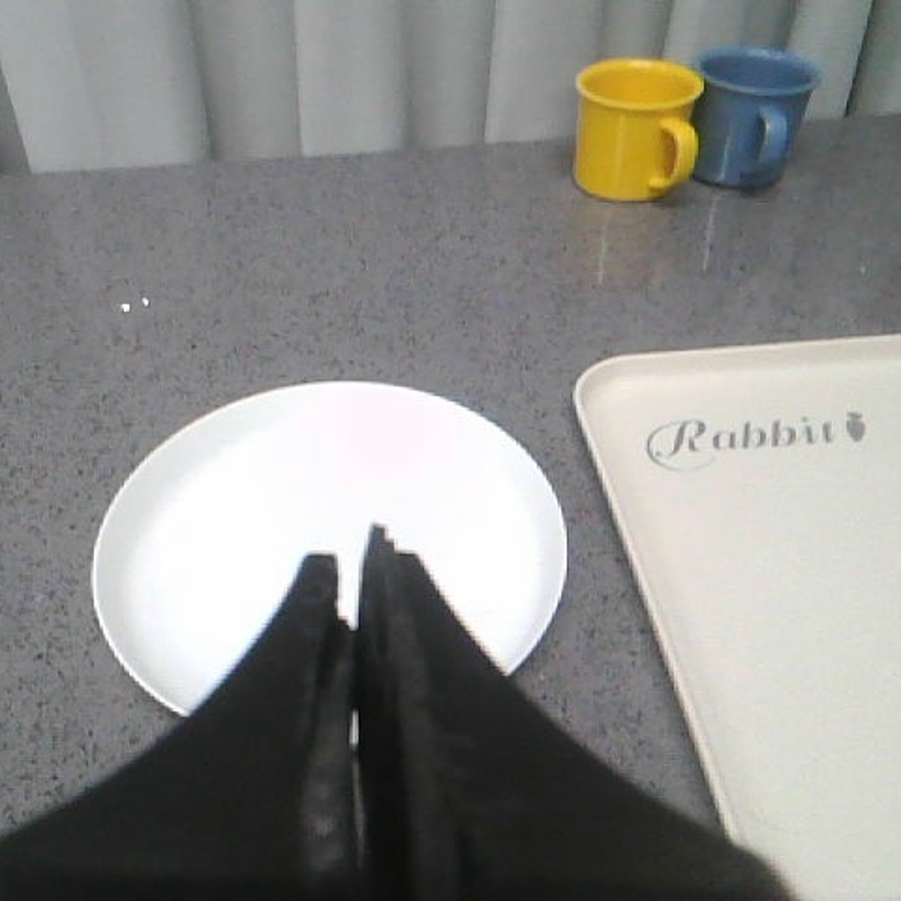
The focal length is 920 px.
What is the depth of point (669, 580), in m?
0.359
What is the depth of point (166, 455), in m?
0.408
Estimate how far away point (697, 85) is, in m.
0.570
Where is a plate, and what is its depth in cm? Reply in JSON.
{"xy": [282, 477], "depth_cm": 41.9}
